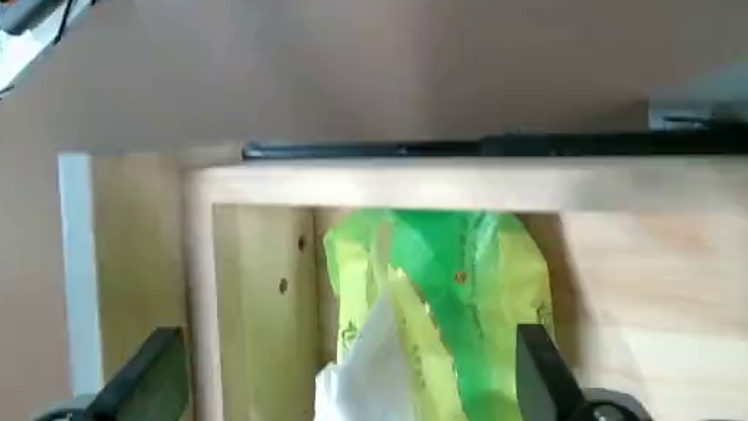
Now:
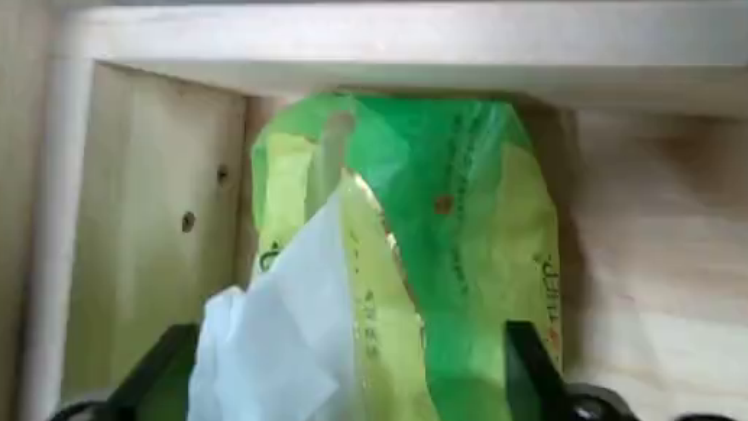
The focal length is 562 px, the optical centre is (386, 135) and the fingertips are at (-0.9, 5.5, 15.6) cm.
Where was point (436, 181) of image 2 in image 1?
[454, 263]
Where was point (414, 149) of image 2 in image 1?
[436, 244]
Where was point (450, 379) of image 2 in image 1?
[476, 397]
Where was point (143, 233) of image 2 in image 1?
[256, 304]
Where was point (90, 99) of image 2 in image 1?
[213, 231]
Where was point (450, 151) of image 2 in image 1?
[462, 242]
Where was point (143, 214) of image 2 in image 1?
[254, 291]
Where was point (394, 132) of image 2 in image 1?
[420, 235]
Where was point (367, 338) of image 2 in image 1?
[417, 376]
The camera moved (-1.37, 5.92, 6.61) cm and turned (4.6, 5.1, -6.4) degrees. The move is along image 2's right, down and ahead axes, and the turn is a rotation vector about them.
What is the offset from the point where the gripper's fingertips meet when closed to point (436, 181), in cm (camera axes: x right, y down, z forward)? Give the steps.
Same point in image 1: (454, 263)
Lens distortion: small
With the camera's turn undone = (454, 263) rotated by (-4.6, -5.1, 6.4) degrees = (387, 315)
Disparity in y = 315 − 181 = 134 px
Pixels from centre = 315 − 135 = 180 px
Depth = (focal length × move down − pixels from centre × move ahead) ÷ disparity = (562 × 5.92 − 180 × 6.61) ÷ 134 = (3327.04 − 1189.8) ÷ 134 = 2137.24 ÷ 134 = 15.9 cm
Right of the camera = (x − centre x) × depth ÷ focal length = (436 − 386) × 15.9 ÷ 562 = 1.4 cm
Down from the camera = (y − centre y) × depth ÷ focal length = (181 − 135) × 15.9 ÷ 562 = 1.3 cm
From the fingertips = (right, down, depth) − fingertips = (1.4, 1.3, 15.9) − (-0.9, 5.5, 15.6) = (2.3, -4.2, 0.3) cm
Between the fingers? no
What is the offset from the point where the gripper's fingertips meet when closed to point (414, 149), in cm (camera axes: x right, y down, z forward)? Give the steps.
Same point in image 1: (436, 244)
Lens distortion: small
With the camera's turn undone = (436, 244) rotated by (-4.6, -5.1, 6.4) degrees = (371, 293)
Disparity in y = 293 − 149 = 144 px
Pixels from centre = 293 − 135 = 158 px
Depth = (focal length × move down − pixels from centre × move ahead) ÷ disparity = (562 × 5.92 − 158 × 6.61) ÷ 144 = (3327.04 − 1044.38) ÷ 144 = 2282.66 ÷ 144 = 15.9 cm
Right of the camera = (x − centre x) × depth ÷ focal length = (414 − 386) × 15.9 ÷ 562 = 0.8 cm
Down from the camera = (y − centre y) × depth ÷ focal length = (149 − 135) × 15.9 ÷ 562 = 0.4 cm
From the fingertips = (right, down, depth) − fingertips = (0.8, 0.4, 15.9) − (-0.9, 5.5, 15.6) = (1.7, -5.1, 0.3) cm
Between the fingers? no
